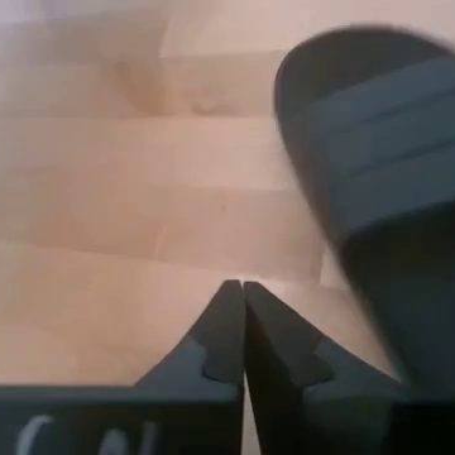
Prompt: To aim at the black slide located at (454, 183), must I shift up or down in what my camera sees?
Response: up

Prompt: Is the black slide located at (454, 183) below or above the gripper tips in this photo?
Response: above

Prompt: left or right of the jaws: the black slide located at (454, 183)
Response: right

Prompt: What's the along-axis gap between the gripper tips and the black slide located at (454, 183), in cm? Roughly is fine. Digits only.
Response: 4

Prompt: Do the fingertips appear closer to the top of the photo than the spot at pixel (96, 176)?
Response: no

